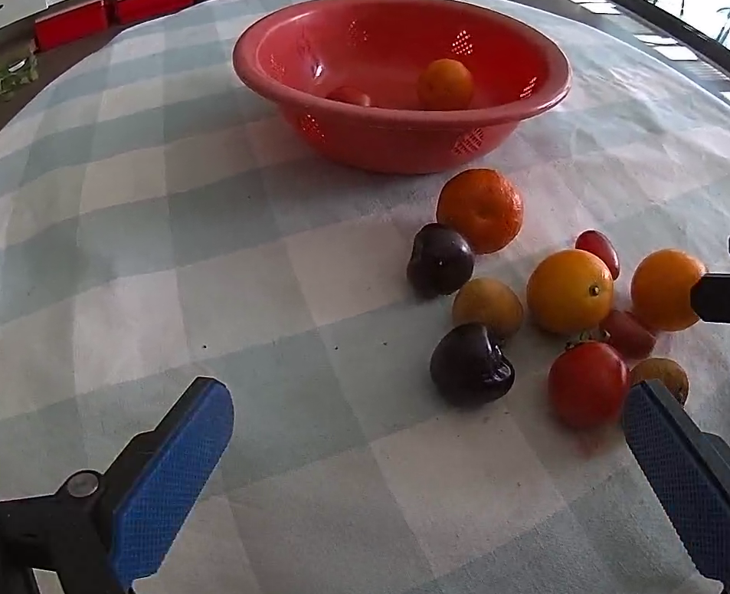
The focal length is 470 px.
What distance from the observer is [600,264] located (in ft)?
0.58

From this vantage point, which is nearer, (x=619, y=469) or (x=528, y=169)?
(x=619, y=469)

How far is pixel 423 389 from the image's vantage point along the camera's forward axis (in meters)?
0.18

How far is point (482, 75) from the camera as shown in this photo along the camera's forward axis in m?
0.30

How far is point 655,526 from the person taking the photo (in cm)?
13.9

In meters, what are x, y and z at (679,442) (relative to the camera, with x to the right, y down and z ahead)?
(0.060, 0.031, 0.075)

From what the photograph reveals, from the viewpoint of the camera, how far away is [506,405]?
0.18 meters

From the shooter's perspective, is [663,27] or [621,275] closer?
[621,275]

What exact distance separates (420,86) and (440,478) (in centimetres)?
23.2

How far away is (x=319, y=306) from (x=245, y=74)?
12.2 cm

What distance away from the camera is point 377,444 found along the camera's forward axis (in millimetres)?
168

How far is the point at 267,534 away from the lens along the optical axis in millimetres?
146

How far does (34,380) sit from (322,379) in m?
0.13

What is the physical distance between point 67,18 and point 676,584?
2303 mm

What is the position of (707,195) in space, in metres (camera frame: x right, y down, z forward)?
(0.233, -0.065, 0.256)

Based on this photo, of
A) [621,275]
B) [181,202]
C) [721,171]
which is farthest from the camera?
[721,171]

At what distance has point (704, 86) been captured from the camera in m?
1.43

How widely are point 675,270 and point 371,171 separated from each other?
16.9cm

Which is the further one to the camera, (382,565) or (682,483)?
(382,565)

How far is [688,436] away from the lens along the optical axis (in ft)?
0.25

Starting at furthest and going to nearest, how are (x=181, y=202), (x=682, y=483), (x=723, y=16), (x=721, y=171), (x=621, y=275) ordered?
(x=723, y=16) → (x=721, y=171) → (x=181, y=202) → (x=621, y=275) → (x=682, y=483)

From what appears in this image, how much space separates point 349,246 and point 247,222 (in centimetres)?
5.5

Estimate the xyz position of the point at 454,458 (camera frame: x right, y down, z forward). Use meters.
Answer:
(0.031, 0.060, 0.164)
